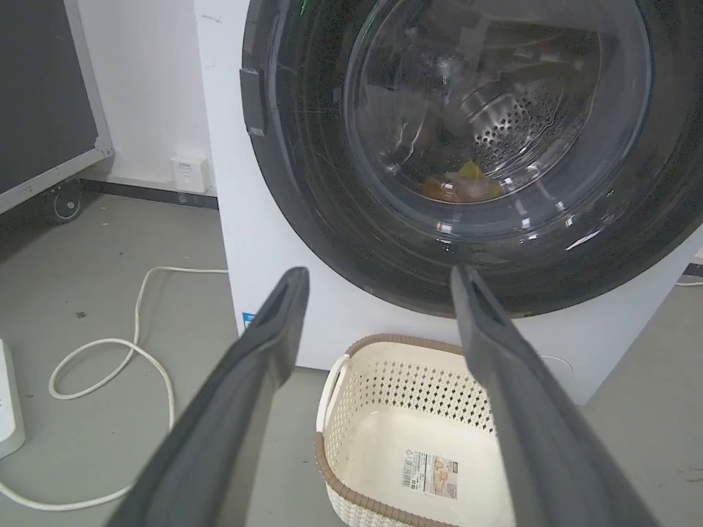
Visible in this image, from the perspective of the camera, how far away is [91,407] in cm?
60.2

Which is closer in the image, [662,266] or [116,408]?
[662,266]

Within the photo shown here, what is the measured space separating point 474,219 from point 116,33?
101.7 cm

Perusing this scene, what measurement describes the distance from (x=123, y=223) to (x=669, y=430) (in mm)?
1376

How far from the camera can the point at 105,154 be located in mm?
1061

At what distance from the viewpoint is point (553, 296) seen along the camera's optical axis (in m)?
0.42

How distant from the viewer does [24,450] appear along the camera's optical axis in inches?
21.35

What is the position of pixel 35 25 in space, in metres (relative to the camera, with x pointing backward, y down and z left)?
(-0.790, -0.527, 0.698)

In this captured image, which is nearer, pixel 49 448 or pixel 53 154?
pixel 49 448

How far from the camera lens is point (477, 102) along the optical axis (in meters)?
0.39

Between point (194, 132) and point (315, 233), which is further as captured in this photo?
point (194, 132)

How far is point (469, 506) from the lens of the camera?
48.8 cm

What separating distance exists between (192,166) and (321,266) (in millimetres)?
742

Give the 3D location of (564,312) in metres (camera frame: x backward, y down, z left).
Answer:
(-0.478, 0.071, -0.300)

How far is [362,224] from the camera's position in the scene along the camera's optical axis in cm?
42.6

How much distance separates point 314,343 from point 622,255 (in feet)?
1.48

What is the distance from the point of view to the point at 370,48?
1.179ft

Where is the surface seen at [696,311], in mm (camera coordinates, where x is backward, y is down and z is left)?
(-840, 129, -908)

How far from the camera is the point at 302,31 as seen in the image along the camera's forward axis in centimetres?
32.8

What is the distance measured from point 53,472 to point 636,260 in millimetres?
807

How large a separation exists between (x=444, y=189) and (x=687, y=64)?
0.26 m

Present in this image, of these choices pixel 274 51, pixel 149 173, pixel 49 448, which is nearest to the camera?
pixel 274 51

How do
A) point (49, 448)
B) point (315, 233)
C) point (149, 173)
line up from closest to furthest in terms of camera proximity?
point (315, 233) → point (49, 448) → point (149, 173)
